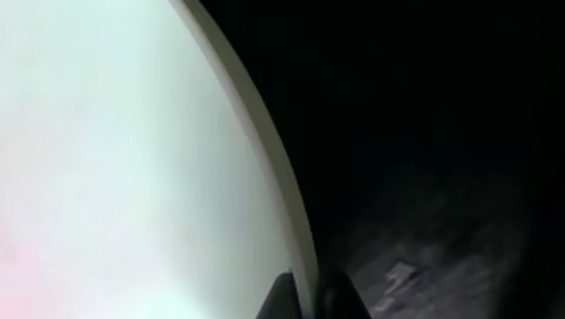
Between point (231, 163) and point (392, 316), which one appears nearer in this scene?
point (231, 163)

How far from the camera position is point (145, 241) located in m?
0.130

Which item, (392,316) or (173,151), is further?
(392,316)

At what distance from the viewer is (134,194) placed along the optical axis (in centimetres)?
13.0

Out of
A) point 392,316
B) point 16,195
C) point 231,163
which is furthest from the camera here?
point 392,316

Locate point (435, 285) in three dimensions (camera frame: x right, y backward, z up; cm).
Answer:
(4.5, -16.4, -3.7)

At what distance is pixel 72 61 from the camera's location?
13.0cm

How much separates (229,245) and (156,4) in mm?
54

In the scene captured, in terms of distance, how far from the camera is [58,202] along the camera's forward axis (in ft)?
0.455

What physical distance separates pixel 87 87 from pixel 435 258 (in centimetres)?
10.7

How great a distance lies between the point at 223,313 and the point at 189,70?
53 millimetres

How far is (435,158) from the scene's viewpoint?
0.161 metres

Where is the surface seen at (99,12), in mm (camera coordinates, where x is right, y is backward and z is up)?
(-42, -124, 33)

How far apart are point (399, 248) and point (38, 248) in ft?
0.326

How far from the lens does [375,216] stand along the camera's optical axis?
166mm

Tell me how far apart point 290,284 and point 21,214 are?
3.49 inches

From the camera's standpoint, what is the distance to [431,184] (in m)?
0.162

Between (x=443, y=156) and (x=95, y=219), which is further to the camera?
(x=443, y=156)

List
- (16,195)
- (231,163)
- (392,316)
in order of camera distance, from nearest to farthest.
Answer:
(231,163) < (16,195) < (392,316)

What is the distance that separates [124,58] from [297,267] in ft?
0.206

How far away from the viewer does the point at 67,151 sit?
13.5cm

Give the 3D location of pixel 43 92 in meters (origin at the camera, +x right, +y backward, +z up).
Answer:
(-0.058, -0.135, 0.017)

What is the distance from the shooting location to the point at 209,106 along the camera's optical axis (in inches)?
4.69
